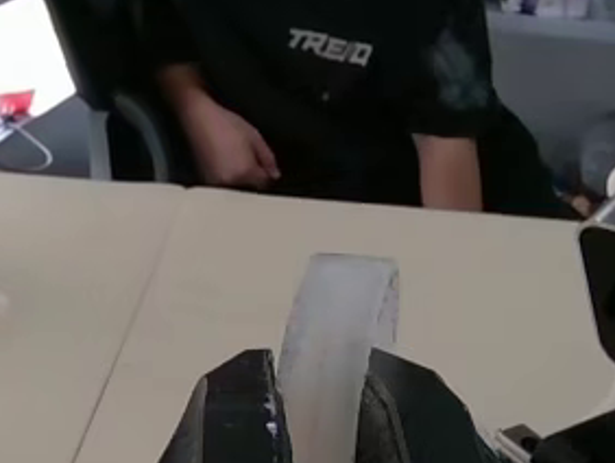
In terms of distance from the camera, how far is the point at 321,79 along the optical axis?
97.5 cm

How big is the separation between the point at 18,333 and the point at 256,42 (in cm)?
57.9

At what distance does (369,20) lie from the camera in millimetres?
945

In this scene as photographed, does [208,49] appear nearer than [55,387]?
No

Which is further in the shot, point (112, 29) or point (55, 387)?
point (112, 29)

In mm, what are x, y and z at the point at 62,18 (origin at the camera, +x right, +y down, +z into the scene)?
(-275, -238, 966)

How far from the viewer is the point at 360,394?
91mm

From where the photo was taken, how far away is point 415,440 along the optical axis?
0.076m

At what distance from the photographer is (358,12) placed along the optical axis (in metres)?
0.942

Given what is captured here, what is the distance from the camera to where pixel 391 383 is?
8.7 cm

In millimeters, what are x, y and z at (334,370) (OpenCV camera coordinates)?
(3, 15, 92)

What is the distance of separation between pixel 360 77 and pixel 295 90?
0.075 metres

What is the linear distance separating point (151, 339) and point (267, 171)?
0.583 m

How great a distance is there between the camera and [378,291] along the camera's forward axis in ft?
0.328

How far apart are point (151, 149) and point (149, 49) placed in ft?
0.383

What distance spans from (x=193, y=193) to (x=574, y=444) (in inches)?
19.41

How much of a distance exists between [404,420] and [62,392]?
0.372m

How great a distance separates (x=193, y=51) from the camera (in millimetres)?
1013

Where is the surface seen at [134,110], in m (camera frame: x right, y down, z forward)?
(-0.201, -0.139, 0.998)

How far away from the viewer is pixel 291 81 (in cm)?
98.4
